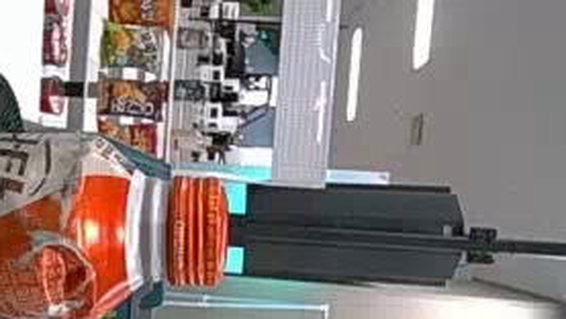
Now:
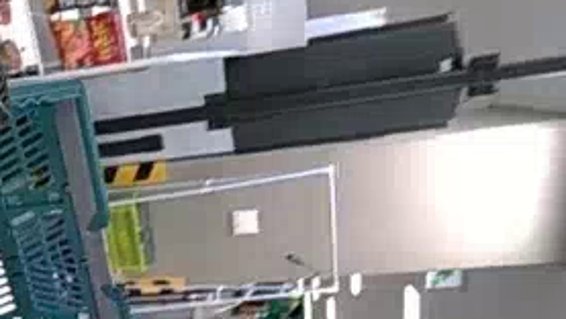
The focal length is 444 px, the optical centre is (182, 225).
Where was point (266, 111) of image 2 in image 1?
[281, 238]
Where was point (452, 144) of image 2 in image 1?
[449, 304]
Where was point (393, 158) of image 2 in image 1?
[389, 308]
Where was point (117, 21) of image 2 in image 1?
[157, 134]
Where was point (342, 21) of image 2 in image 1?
[351, 175]
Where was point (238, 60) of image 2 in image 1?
[259, 188]
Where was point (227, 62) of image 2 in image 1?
[249, 188]
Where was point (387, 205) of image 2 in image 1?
out of view
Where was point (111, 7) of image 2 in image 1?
[154, 121]
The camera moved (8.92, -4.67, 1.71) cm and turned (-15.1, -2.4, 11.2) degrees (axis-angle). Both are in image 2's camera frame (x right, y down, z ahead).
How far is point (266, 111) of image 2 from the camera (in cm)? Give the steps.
In image 1: (281, 238)
Lens distortion: small
With the camera's turn undone = (281, 238) rotated by (15.1, 2.4, -11.2) degrees = (293, 97)
Shift in x = 293 - 266 = 27 px
Pixels from centre = 293 - 182 = 111 px
Depth = (focal length · move right - pixels from centre · move ahead) / shift = (444 · 8.92 - 111 · 1.71) / 27 = (3960.48 - 189.81) / 27 = 3770.67 / 27 = 139.7 cm
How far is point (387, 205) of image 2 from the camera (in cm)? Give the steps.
In image 1: out of view, so can't triangulate
Estimated depth ≈ 218.1 cm
